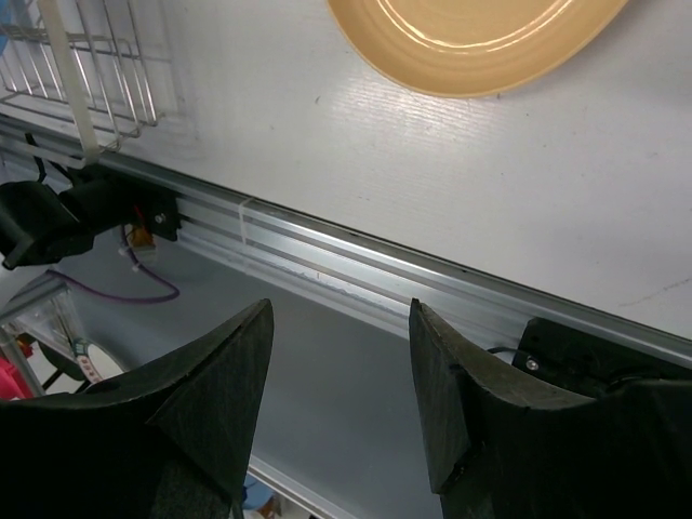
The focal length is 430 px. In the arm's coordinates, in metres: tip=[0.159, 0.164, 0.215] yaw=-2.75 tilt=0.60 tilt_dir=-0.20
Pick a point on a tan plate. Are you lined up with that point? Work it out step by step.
Tan plate: at (440, 48)
Spot straight below the gripper: (493, 149)
Offset right in the picture ~ -0.043 m
Offset up in the picture ~ 0.064 m
Picture right, in the arm's axes = (cos(yaw), sin(yaw)) = (cos(-2.75), sin(-2.75)) = (-0.924, -0.382)
Picture up, in the arm's axes = (-sin(yaw), cos(yaw)) = (0.382, -0.924)
Move = offset right * picture right + offset up * picture up = -0.043 * (-0.924, -0.382) + 0.064 * (0.382, -0.924) = (0.064, -0.043) m
Target = tip + move = (0.159, 0.164) + (0.064, -0.043) = (0.223, 0.121) m
Distance to move = sqrt(0.064**2 + (-0.043)**2) = 0.077 m
Lined up (within 0.02 m)? 0.077 >= 0.02, so no
